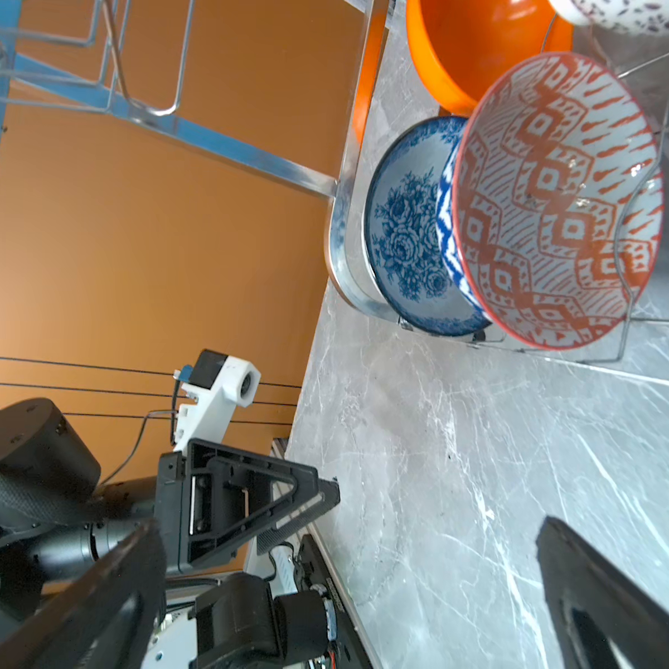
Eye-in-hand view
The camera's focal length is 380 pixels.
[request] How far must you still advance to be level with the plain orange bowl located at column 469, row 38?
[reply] 233 millimeters
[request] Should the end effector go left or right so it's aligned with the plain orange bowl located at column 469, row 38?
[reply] right
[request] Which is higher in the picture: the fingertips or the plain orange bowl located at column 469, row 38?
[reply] the plain orange bowl located at column 469, row 38
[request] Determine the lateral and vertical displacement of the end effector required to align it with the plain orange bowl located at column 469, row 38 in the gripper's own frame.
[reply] right: 80 millimeters; up: 134 millimeters
